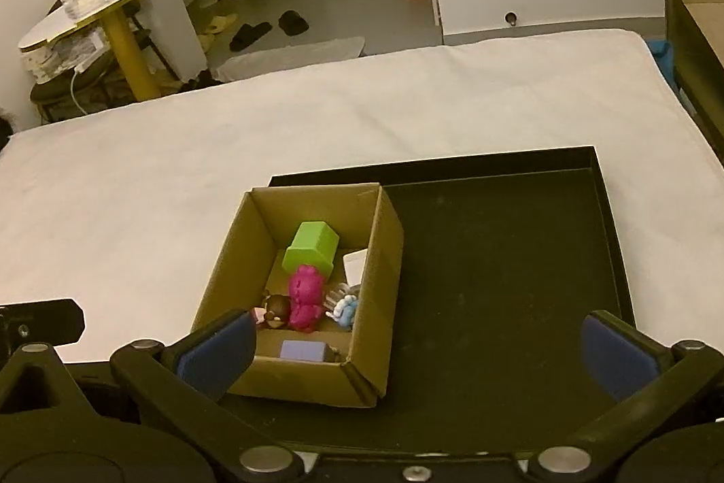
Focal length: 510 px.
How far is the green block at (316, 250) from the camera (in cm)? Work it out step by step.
Real size ≈ 4.5 cm
Edge pixels: (289, 245), (335, 254)
Size in the image = √((335 - 289)² + (254 - 245)²) = 47 px
Depth = focal length × real size / size in the image = 510 × 4.5 / 47 = 48.8 cm
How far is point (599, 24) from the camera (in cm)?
164.6
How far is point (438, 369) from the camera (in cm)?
42.3
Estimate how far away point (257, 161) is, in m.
0.714
